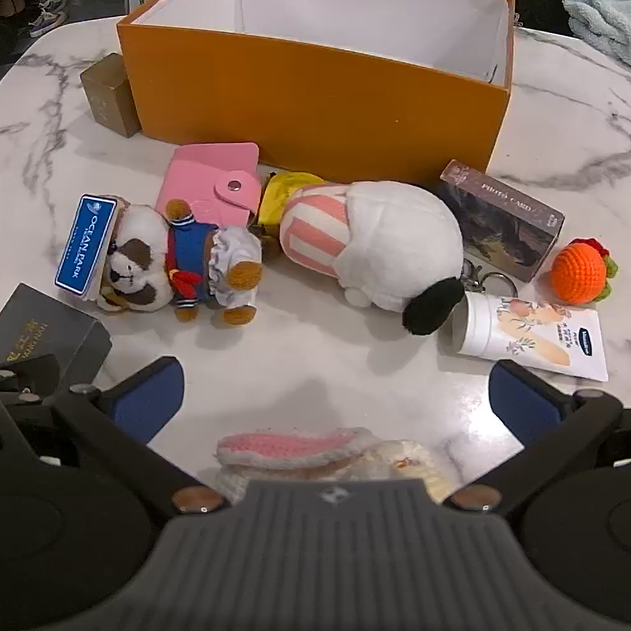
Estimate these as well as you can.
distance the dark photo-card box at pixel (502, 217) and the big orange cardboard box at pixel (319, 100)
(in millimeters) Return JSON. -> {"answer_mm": 145}
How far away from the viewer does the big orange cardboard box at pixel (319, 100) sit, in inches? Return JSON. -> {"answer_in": 12.5}
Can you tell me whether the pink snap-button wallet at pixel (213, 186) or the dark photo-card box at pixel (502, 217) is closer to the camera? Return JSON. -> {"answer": "dark photo-card box"}
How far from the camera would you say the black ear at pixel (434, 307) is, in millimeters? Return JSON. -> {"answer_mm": 260}
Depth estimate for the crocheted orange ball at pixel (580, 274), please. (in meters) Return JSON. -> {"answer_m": 0.290}
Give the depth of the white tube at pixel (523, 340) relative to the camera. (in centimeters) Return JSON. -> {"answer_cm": 27.1}
